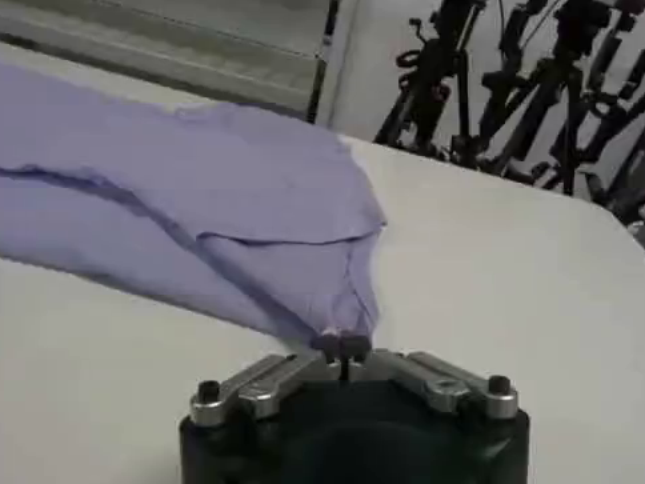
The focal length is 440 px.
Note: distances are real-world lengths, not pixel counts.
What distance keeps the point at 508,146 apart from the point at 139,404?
103.6 cm

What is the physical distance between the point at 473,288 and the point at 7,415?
300 millimetres

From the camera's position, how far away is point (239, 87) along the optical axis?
947 millimetres

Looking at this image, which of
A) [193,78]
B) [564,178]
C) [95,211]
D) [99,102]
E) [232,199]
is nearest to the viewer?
[95,211]

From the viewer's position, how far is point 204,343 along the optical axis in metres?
0.24

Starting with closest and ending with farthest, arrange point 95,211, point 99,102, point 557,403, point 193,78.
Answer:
point 557,403
point 95,211
point 99,102
point 193,78

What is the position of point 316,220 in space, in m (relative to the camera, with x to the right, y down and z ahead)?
(-0.005, -0.018, 0.369)

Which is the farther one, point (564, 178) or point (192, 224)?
point (564, 178)

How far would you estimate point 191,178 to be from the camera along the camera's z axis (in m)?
0.39

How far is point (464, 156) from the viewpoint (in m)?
1.08

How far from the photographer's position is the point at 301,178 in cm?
43.5

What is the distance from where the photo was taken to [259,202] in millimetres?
376

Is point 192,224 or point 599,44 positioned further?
point 599,44

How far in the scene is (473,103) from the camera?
128.7cm

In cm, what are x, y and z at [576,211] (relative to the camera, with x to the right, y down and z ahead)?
(31.4, -3.8, 53.9)

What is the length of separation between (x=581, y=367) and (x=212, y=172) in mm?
331

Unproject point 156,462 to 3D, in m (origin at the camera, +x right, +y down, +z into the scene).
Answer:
(-0.068, 0.090, 0.179)

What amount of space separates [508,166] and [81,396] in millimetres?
1079

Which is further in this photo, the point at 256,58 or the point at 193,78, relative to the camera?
the point at 256,58

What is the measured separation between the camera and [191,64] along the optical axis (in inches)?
37.32

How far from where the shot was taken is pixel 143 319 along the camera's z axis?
0.792 feet

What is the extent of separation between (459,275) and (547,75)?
838 millimetres

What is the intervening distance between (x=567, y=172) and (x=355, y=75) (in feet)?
2.04
